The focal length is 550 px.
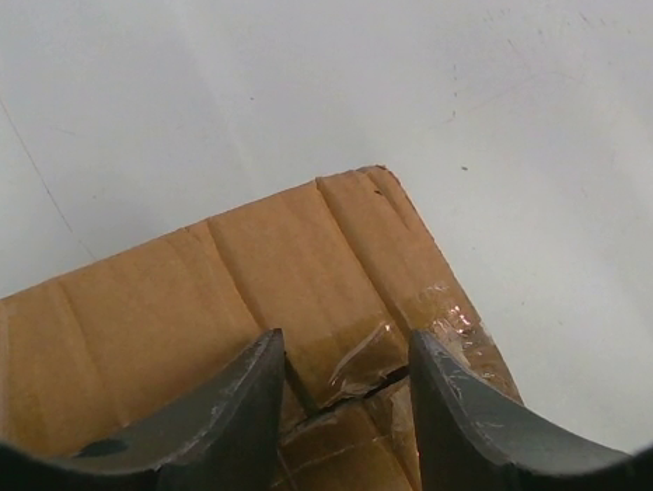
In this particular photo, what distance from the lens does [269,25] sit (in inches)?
16.88

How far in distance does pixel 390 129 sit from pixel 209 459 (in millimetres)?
373

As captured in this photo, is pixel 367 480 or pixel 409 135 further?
pixel 409 135

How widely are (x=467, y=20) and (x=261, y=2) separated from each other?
0.582ft

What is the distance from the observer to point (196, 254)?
14.8 centimetres

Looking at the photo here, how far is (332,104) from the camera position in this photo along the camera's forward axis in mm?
416

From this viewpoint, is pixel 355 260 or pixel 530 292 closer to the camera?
pixel 355 260

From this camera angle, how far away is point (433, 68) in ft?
1.470

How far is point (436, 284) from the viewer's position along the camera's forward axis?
0.156 meters

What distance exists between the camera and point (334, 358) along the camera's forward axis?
0.465ft

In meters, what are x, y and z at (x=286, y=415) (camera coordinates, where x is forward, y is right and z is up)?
(0.139, -0.010, -0.044)

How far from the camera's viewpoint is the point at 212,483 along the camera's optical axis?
7.2cm

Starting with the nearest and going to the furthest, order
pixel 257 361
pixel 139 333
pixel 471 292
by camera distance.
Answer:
pixel 257 361
pixel 139 333
pixel 471 292

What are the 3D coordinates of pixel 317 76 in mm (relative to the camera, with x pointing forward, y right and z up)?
(422, -7, 128)

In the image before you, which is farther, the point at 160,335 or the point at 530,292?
the point at 530,292

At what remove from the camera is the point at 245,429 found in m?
0.095

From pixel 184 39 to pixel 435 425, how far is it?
38.2cm

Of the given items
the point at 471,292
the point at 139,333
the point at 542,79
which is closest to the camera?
the point at 139,333

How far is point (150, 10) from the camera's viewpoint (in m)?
0.412

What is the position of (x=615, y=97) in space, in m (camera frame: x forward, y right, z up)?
(0.481, 0.260, 0.132)

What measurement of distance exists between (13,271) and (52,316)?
0.230 metres

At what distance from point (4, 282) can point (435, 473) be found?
31.6 cm

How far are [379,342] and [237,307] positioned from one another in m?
0.039
